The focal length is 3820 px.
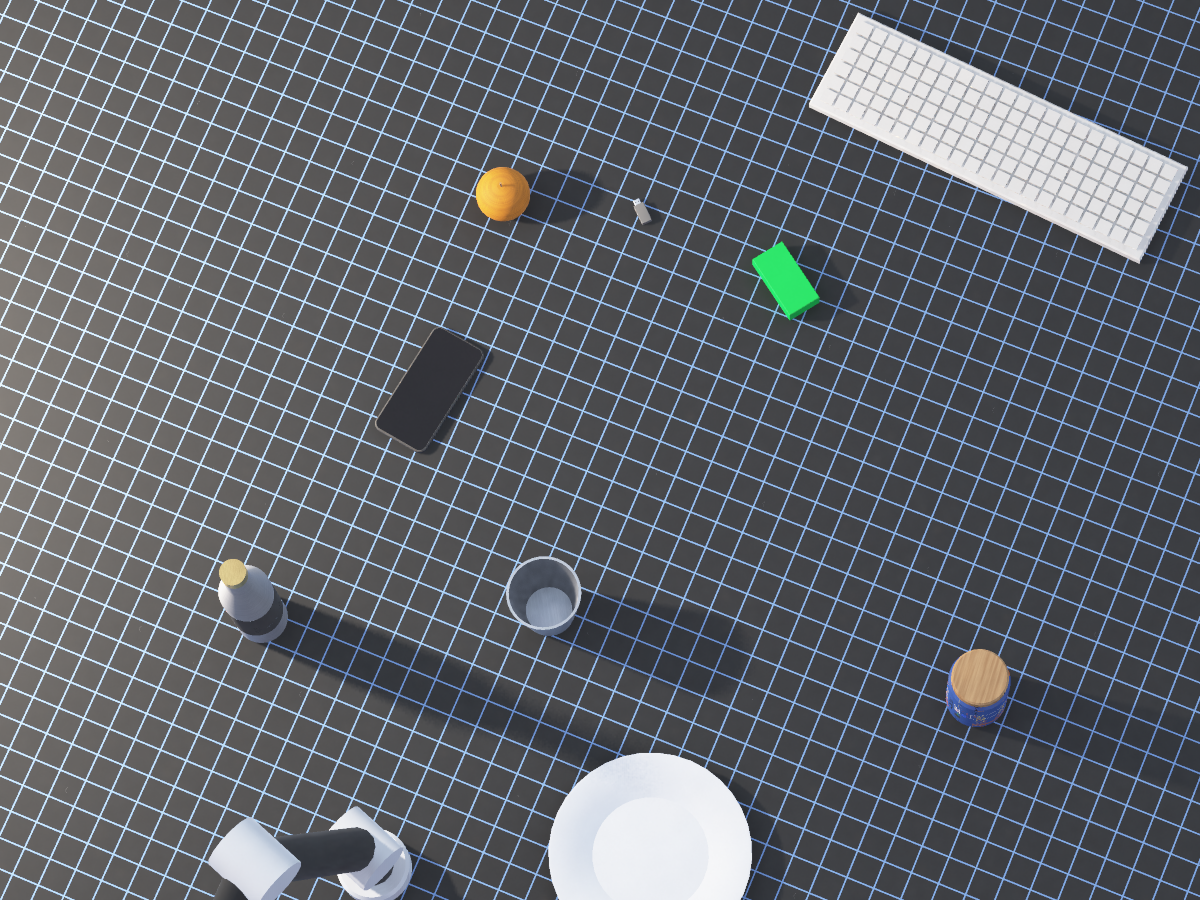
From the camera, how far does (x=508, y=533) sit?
4.437m

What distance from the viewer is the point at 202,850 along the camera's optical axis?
436.1 centimetres

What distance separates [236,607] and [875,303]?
2.742 ft

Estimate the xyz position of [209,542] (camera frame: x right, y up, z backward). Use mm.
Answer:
(-455, -108, -4455)

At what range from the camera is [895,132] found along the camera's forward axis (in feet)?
14.830

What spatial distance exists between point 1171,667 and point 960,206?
60.1cm

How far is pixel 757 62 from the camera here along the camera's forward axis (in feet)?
14.996

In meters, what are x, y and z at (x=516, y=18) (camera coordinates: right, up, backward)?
(-0.101, 0.520, -4.603)

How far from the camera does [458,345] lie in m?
4.491

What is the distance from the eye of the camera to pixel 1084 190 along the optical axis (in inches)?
176.71

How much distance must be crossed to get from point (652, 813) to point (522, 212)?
730 mm

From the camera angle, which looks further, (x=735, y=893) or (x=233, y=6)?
(x=233, y=6)

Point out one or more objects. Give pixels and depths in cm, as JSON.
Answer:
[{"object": "keyboard", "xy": [998, 137], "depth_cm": 451.1}, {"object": "bottle", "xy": [251, 601], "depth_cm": 426.6}]

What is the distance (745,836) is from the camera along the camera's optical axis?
4.313m

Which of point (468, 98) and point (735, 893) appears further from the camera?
point (468, 98)

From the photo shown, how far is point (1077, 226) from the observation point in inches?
176.40

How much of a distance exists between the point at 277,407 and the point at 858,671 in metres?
0.750
